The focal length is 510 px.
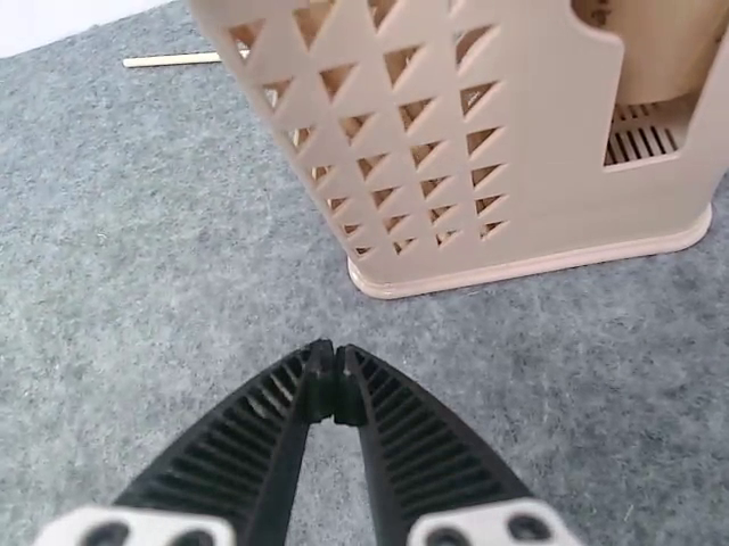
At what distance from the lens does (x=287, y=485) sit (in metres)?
0.10

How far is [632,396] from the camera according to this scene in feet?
0.58

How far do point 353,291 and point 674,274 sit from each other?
0.13 meters

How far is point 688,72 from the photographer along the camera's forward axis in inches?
5.25

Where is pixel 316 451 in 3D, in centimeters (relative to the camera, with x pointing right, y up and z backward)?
(-2.2, -6.7, -19.4)

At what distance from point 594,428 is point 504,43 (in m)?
0.13

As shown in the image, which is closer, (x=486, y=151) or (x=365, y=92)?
(x=365, y=92)

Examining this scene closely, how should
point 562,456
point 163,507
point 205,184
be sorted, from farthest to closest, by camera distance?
point 205,184 → point 562,456 → point 163,507

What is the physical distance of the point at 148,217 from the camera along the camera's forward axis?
281mm

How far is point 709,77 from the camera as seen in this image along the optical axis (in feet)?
0.43

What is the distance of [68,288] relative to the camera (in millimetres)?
270

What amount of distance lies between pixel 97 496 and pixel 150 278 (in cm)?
10.2

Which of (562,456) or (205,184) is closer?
(562,456)

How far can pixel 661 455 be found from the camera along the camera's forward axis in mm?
165

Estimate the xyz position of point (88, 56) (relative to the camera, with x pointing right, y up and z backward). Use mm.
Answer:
(-216, 164, -388)

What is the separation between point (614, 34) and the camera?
11.9cm

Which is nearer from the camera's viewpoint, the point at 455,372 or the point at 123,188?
the point at 455,372

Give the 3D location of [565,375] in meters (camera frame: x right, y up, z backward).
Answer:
(0.068, -0.037, -0.184)

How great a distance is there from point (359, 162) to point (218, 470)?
0.10 m

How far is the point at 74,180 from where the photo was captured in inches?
12.43

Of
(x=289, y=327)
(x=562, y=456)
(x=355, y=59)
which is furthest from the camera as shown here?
(x=289, y=327)

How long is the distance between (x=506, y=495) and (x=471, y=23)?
9.5cm

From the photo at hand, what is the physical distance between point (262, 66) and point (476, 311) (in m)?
0.12
